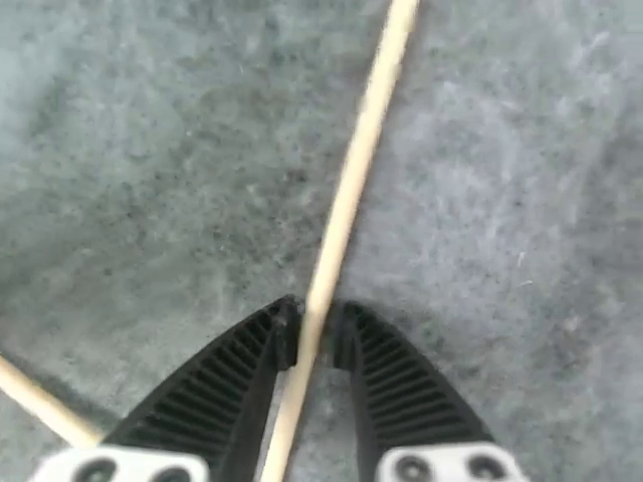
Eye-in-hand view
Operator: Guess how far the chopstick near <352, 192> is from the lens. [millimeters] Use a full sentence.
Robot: The distance from the camera to the chopstick near <352, 192> comes out to 117 millimeters.
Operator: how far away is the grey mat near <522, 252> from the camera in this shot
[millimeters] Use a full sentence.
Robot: From the viewpoint of this photo, the grey mat near <522, 252> is 119 millimeters away.
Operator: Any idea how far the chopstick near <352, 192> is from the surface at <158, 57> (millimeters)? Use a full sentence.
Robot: A string stretched from the chopstick near <352, 192> to the surface at <158, 57> would measure 61 millimeters.
